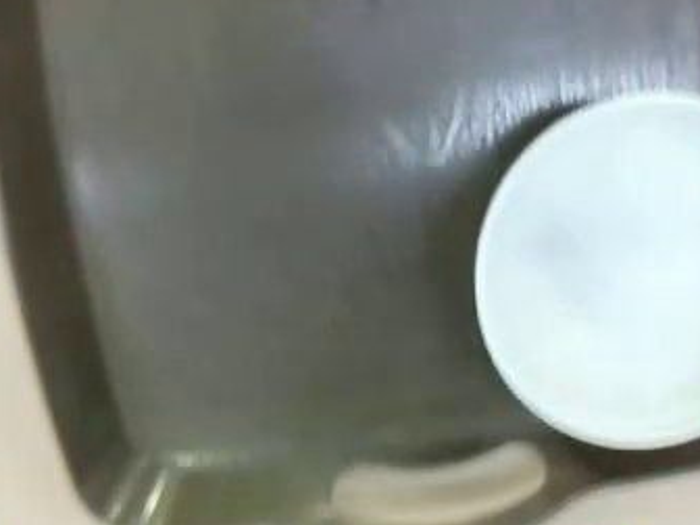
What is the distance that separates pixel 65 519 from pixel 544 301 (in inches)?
8.75

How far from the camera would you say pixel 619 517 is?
1.025 ft

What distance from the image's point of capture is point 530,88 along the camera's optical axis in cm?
26.1

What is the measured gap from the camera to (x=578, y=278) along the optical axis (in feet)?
0.873

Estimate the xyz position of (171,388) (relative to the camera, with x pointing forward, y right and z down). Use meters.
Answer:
(0.284, -0.069, 0.048)

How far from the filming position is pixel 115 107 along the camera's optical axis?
0.256 meters

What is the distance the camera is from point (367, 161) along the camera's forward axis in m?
0.267

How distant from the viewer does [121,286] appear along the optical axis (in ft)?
0.897

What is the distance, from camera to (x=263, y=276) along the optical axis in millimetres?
276

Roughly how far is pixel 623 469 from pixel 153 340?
7.91 inches

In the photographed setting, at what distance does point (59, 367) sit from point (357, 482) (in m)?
0.128

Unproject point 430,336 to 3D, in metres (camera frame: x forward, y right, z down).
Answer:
(0.282, 0.030, 0.028)

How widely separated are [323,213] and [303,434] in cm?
8.7

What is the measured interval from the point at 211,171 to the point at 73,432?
120mm

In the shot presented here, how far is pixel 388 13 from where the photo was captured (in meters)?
0.252

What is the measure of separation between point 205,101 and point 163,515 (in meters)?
0.169

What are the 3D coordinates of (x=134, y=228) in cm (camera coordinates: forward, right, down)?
(26.8, -7.9, -1.3)

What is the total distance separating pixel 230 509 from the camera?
29.9 cm
